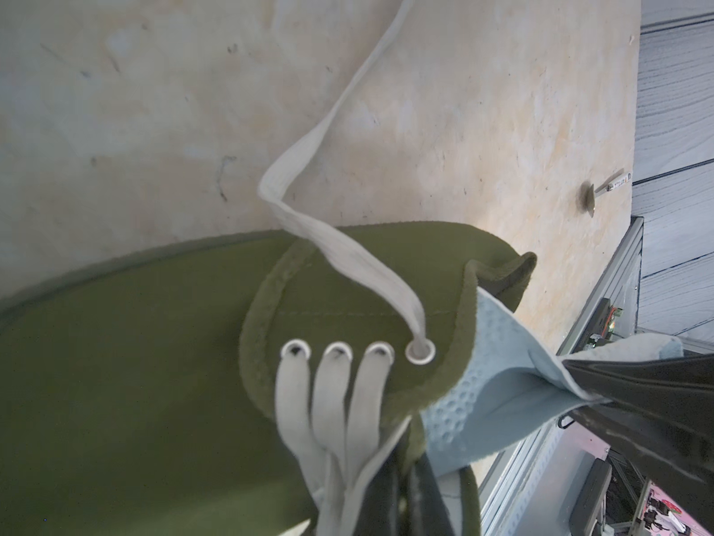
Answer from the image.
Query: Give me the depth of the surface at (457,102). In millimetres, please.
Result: 190 millimetres.
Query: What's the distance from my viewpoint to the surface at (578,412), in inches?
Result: 5.0 inches.
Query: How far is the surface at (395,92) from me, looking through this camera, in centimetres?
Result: 16.2 centimetres.
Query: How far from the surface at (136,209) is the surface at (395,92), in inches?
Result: 5.0 inches.
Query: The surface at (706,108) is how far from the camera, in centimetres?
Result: 40.2 centimetres.
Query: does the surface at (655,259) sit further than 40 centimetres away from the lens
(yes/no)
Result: Yes.
